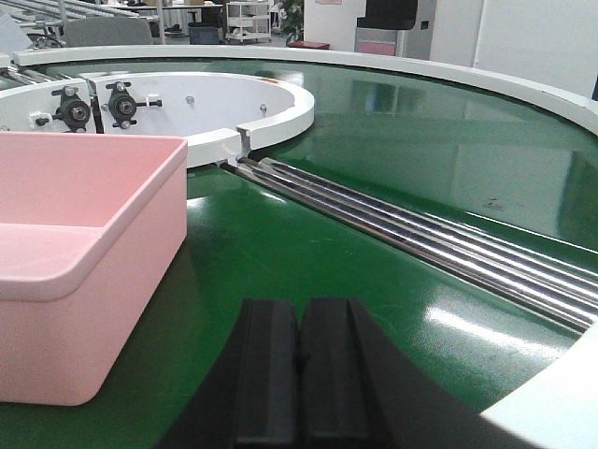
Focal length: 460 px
nearer of the point at (163, 64) and the pink bin @ (80, 257)	The pink bin @ (80, 257)
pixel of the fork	Fork not found
